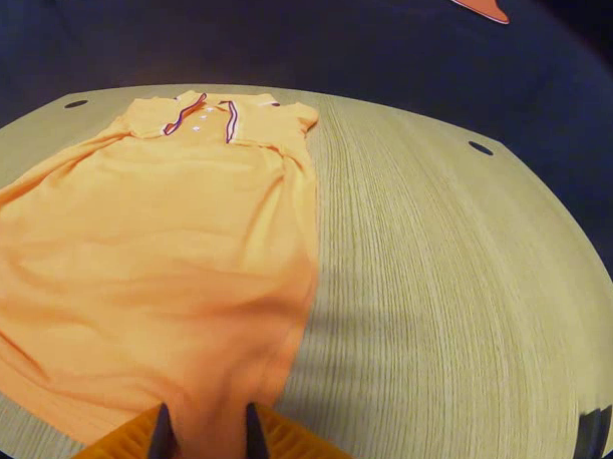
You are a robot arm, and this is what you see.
Input: Measure how much further back the spot at pixel (308, 87) is relative to the spot at pixel (199, 373). Use cm. Format: JSON
Output: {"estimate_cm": 53.5}
Input: Measure how much further back the spot at pixel (341, 160) is relative to the spot at pixel (234, 333). Use cm. Format: JSON
Output: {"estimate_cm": 20.7}
Input: Measure how much further back the spot at pixel (295, 177) is relative to the spot at pixel (402, 253). Use cm. Format: JSON
Output: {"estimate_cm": 5.5}
Input: Estimate the distance between the camera and the spot at pixel (377, 426). Use cm. Format: JSON
Output: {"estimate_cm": 12.9}
Input: How far from the spot at pixel (377, 426) is the spot at pixel (308, 87)? Use cm. Format: JSON
Output: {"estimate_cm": 70.4}
Input: How far apart are the spot at pixel (199, 373) and the spot at pixel (295, 177) in real space, point to point? Use cm. Format: JSON
Output: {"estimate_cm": 21.7}
